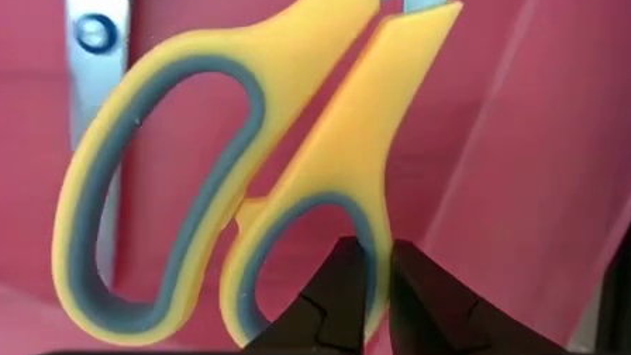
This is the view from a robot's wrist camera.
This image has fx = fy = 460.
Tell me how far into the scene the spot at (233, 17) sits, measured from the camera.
Depth: 5.3 inches.

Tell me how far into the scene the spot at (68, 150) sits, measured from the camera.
Depth: 5.6 inches.

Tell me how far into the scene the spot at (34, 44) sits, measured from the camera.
Depth: 5.4 inches.

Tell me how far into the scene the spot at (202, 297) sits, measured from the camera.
Depth: 5.9 inches.

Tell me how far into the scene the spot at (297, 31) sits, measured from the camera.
Depth: 3.5 inches.

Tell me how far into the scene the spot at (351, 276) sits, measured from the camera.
Depth: 3.2 inches.

